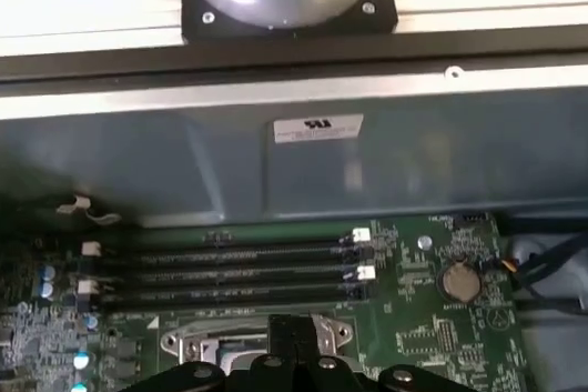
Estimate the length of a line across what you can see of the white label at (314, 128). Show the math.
Physical size ≈ 3.0 cm
Opposite edges: (274, 131), (361, 125)
Size in pixels = √((361 - 274)² + (131 - 125)²) = 87 px
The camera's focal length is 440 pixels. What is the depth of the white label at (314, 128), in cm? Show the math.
Distance from the camera = focal length · physical size / size in pixels = 440 · 3.0 / 87 = 15.2 cm
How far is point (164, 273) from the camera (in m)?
0.247
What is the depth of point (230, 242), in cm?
25.1
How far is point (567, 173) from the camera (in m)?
0.212
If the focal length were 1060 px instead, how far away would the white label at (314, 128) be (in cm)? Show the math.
Distance from the camera = focal length · physical size / size in pixels = 1060 · 3.0 / 87 = 36.6 cm
